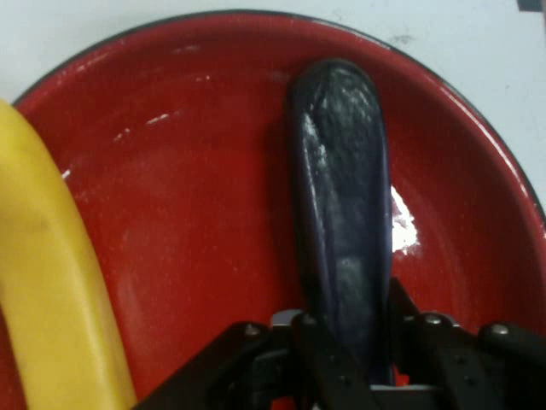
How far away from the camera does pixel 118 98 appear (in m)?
0.228

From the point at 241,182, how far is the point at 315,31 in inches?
2.90

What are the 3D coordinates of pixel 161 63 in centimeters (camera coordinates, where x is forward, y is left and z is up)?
(22.3, 4.8, 6.1)

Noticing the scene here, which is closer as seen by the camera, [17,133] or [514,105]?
[17,133]

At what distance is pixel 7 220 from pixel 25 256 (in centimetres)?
1.5

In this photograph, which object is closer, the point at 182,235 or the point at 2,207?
the point at 2,207

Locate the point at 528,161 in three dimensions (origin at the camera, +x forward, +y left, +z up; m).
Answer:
(0.249, -0.122, 0.021)

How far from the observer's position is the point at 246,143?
24.2cm

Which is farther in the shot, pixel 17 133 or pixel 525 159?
pixel 525 159

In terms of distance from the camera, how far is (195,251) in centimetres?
23.1

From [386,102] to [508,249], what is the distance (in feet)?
0.266

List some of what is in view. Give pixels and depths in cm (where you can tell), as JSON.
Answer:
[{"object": "dark eggplant", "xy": [341, 196]}, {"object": "banana", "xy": [51, 291], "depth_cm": 18.8}]

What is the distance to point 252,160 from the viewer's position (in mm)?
240

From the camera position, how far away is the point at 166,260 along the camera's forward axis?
0.230 meters

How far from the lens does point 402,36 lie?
0.262m

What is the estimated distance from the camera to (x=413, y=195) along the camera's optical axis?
0.239 m

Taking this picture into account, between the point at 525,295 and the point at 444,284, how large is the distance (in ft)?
0.108

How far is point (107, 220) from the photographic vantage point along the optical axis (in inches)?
9.16
